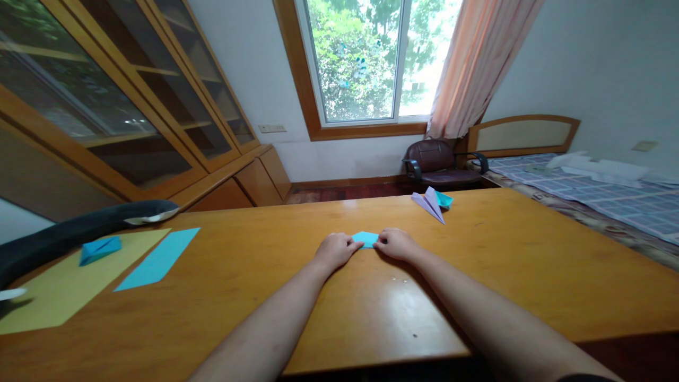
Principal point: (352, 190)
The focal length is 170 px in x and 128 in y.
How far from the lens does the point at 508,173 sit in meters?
1.402

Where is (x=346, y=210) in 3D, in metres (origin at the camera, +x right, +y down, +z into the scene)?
(-0.022, 0.094, 0.589)

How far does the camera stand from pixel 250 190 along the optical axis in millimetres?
1178

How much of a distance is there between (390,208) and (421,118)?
4.898 feet

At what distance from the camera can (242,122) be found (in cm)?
142.8

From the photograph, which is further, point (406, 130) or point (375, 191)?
point (375, 191)

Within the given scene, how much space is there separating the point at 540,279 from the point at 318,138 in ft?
5.806

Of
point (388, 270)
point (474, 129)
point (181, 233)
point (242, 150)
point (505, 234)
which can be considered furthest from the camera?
point (474, 129)

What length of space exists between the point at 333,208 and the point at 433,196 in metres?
0.355

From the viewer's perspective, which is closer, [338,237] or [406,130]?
[338,237]

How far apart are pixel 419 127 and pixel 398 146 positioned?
0.974ft

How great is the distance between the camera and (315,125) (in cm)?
155.5

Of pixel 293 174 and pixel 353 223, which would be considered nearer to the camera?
pixel 353 223

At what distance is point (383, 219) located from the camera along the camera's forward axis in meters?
0.536

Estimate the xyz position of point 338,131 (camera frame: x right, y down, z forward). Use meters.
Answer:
(-0.141, -0.760, 1.601)

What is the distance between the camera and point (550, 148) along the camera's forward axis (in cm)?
172.9

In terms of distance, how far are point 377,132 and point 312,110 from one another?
65.0cm

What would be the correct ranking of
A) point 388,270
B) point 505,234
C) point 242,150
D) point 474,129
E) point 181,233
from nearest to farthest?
point 388,270 < point 505,234 < point 181,233 < point 242,150 < point 474,129

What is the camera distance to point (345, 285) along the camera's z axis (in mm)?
349

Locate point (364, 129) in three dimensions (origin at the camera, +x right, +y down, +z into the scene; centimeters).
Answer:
(10.8, -79.2, 162.5)

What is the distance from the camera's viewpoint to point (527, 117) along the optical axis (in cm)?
147.5

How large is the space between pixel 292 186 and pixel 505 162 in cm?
228.9

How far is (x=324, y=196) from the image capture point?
1.943m
